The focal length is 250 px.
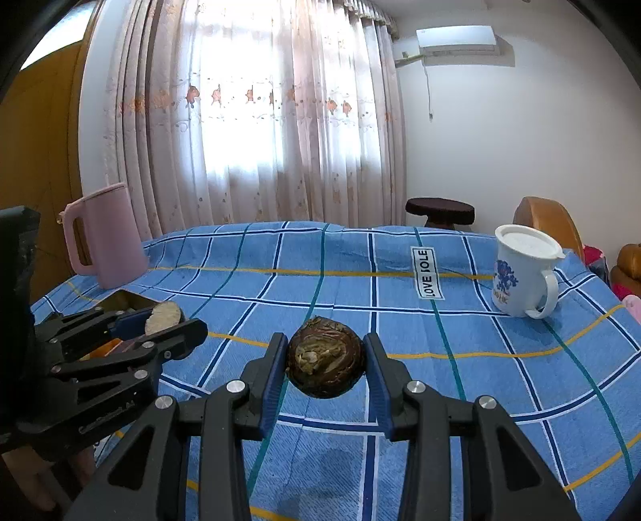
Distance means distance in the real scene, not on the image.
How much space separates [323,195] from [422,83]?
5.511 ft

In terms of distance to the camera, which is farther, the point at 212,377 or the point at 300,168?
the point at 300,168

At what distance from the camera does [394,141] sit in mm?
1984

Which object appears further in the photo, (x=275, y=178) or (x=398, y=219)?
(x=398, y=219)

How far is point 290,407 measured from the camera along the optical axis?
6.85 inches

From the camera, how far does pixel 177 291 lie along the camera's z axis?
0.361 meters

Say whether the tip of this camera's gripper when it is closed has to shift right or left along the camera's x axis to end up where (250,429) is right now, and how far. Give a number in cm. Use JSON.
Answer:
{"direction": "left", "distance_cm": 2.4}

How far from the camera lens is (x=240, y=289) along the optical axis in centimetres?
35.4

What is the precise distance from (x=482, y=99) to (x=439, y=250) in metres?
2.289

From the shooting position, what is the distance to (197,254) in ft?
1.455

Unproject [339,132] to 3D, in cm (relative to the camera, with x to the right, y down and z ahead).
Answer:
(11.4, -103.6, 155.3)

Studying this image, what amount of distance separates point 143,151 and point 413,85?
94.45 inches

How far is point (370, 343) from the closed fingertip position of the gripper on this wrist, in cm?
3.1

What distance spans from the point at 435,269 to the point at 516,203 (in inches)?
84.91

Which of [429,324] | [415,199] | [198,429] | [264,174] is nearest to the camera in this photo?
[198,429]

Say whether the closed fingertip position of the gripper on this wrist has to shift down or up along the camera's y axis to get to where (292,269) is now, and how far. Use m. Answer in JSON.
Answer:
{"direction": "up", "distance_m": 0.047}

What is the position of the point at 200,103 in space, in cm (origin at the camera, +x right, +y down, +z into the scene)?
(-58.2, -82.0, 84.4)

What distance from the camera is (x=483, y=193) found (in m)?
1.834

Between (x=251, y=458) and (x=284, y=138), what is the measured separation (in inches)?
58.59

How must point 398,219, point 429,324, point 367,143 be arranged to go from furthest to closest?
point 398,219 > point 367,143 > point 429,324

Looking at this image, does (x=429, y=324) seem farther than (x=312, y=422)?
Yes

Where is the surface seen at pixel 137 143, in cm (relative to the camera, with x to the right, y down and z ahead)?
(-79.8, -56.9, 71.4)

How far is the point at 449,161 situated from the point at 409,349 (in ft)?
7.739

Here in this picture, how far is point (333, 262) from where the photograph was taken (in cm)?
37.3

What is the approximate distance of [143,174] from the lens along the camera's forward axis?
78.7 centimetres

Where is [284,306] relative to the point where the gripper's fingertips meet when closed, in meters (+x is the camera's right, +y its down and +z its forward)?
(-0.050, 0.002, 0.176)

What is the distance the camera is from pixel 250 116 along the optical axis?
1087mm
